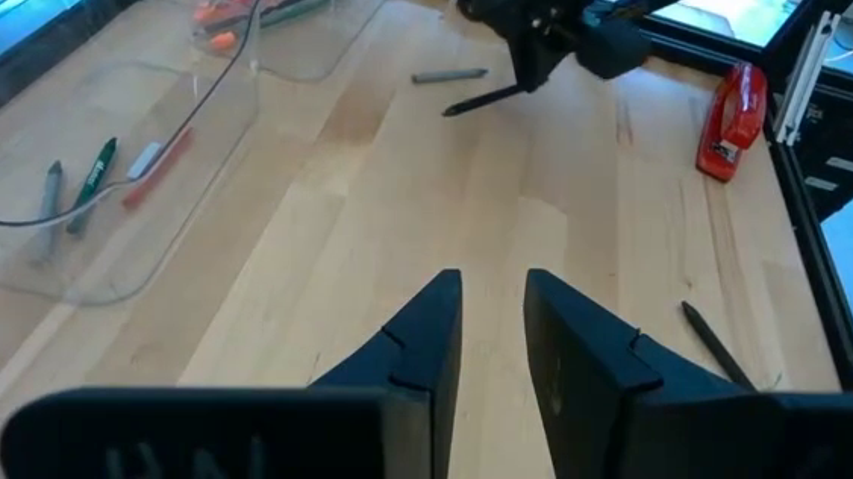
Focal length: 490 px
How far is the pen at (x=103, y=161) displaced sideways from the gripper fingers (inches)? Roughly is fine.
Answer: left by 11 inches
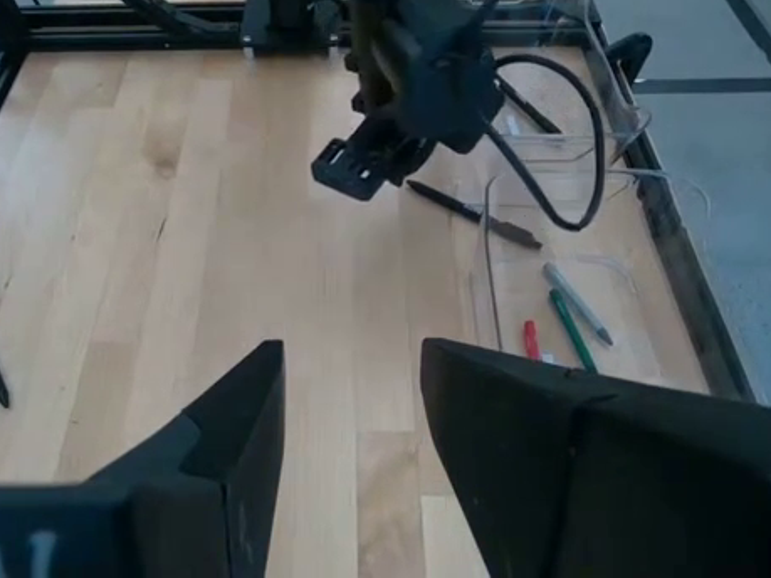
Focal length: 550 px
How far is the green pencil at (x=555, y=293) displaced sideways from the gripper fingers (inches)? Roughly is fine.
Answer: right by 8 inches
